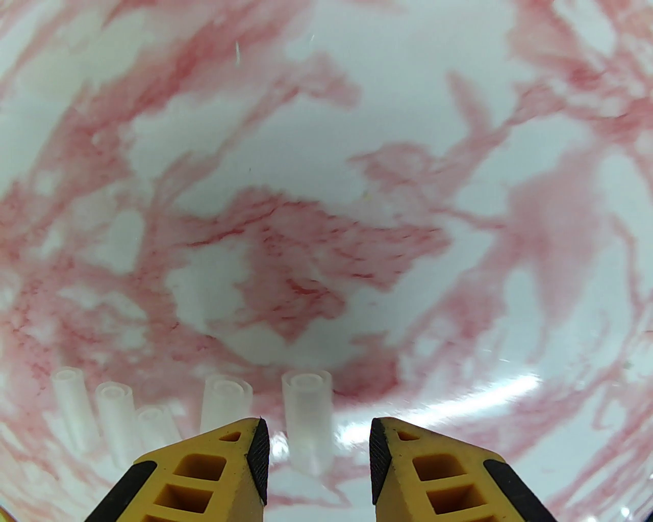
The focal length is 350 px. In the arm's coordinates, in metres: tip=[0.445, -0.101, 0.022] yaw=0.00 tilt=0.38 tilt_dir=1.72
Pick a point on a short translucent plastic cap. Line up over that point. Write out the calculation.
Short translucent plastic cap: pixel (307, 390)
Going straight down, the gripper lands at: (302, 395)
Gap right in the picture ≈ 0.001 m
Gap up in the picture ≈ 0.002 m
Picture right, in the arm's axes = (cos(yaw), sin(yaw)) = (cos(0.00), sin(0.00)) = (1.000, 0.000)
Picture up, in the arm's axes = (-sin(yaw), cos(yaw)) = (0.000, 1.000)
Move = gap right * picture right + gap up * picture up = 0.001 * (1.000, 0.000) + 0.002 * (0.000, 1.000) = (0.001, 0.002) m
Goal = tip + move = (0.445, -0.101) + (0.001, 0.002) = (0.446, -0.099) m
Distance to move = sqrt(0.001^2 + 0.002^2) = 0.002 m
Already lined up (within 0.02 m)? 0.002 < 0.02, so yes
